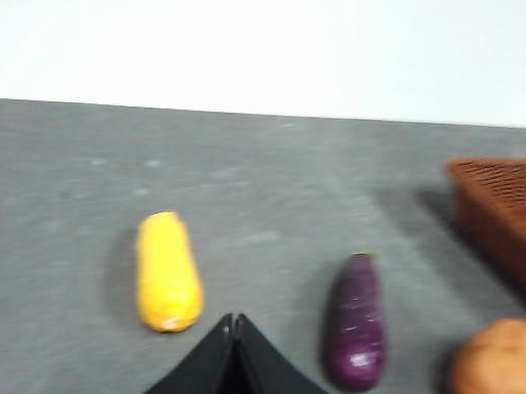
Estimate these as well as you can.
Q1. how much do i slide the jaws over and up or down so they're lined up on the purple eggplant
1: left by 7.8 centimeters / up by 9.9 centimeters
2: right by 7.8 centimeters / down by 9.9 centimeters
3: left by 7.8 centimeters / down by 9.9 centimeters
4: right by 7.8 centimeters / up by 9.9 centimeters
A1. 2

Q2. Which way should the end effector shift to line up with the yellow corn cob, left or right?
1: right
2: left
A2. 2

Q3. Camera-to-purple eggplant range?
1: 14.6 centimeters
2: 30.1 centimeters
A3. 2

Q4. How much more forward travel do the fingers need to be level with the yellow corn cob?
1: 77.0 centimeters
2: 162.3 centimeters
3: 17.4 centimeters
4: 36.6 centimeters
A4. 3

